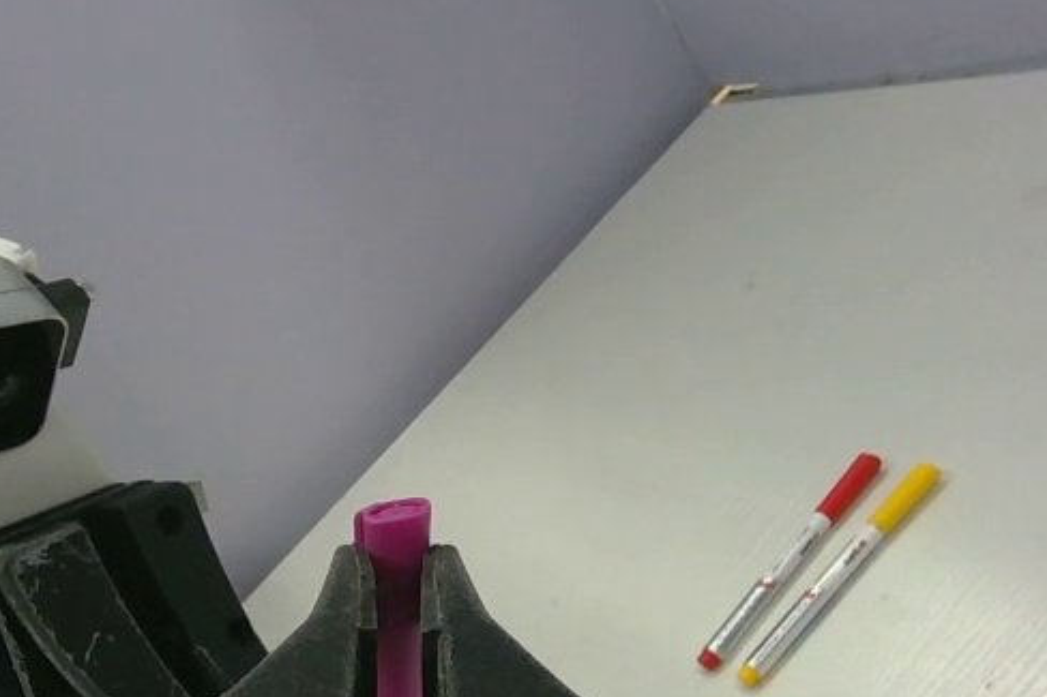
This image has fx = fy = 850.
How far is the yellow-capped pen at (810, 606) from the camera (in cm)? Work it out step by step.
True size ≈ 14.2 cm
Edge pixels: (744, 683), (932, 466)
Size in pixels = √((932 - 744)² + (683 - 466)²) = 287 px
Distance from the camera = focal length × true size / size in pixels = 850 × 14.2 / 287 = 42.1 cm
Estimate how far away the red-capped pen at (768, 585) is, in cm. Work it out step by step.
True size ≈ 14.2 cm
Edge pixels: (703, 666), (875, 456)
Size in pixels = √((875 - 703)² + (666 - 456)²) = 271 px
Distance from the camera = focal length × true size / size in pixels = 850 × 14.2 / 271 = 44.5 cm
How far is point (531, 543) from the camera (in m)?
0.57
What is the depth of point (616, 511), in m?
0.54
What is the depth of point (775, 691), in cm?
39.5
